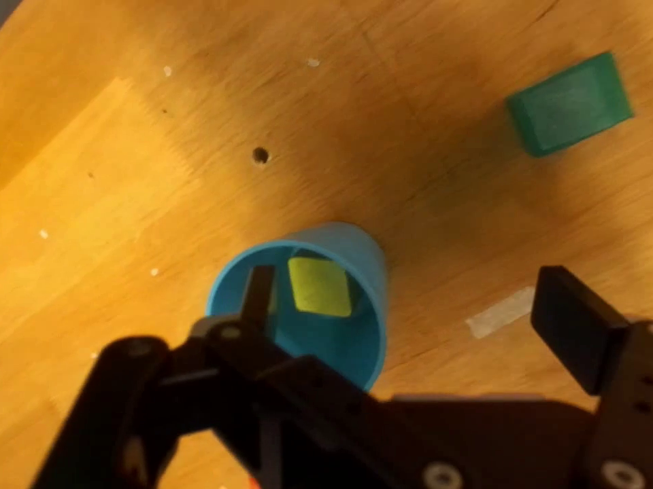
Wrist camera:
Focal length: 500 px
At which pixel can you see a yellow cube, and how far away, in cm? (x=321, y=286), 26.2 cm
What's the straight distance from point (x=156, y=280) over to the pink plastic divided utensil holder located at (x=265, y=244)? I can't find the pink plastic divided utensil holder in this picture.
